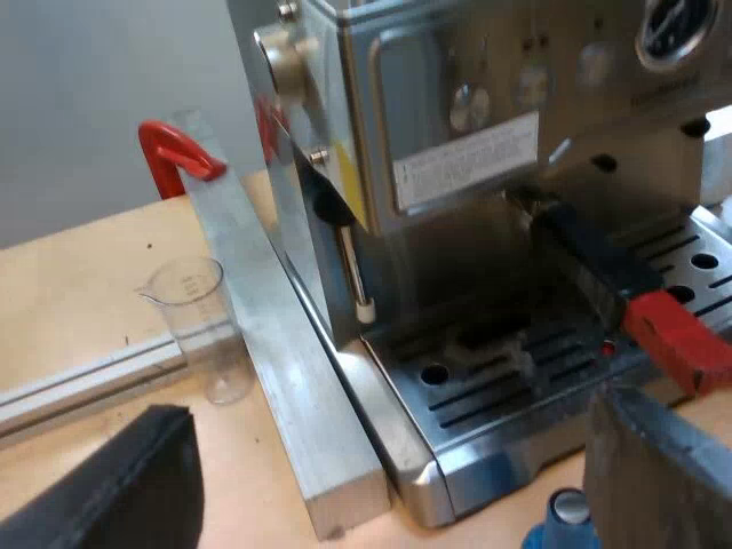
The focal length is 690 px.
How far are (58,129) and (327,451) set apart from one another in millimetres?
670

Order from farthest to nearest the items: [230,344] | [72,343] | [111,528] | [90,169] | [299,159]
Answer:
[90,169], [72,343], [230,344], [299,159], [111,528]

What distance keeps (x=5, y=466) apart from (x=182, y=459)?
1.580 feet

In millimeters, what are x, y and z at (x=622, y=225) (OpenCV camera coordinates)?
(191, -51, 539)

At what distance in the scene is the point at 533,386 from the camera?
442 mm

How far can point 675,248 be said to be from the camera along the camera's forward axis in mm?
525

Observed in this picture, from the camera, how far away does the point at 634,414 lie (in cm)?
10.3

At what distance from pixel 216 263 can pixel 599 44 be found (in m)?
0.29

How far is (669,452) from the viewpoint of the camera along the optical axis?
0.301ft

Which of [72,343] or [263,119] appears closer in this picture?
[263,119]

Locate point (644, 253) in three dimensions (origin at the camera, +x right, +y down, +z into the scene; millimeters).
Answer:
(202, -29, 524)

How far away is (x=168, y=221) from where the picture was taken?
72.7 cm

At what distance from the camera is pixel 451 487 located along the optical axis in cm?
41.3

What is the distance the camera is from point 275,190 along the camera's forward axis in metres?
0.52

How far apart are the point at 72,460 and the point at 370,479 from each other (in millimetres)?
236

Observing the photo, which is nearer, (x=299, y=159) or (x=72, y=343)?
(x=299, y=159)

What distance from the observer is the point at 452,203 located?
30.8 centimetres

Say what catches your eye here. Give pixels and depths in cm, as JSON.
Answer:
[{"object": "slotted drip tray", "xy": [503, 382], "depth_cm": 44.7}, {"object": "steel espresso machine", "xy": [459, 126], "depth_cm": 28.3}, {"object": "holder", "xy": [578, 243], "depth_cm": 32.6}]
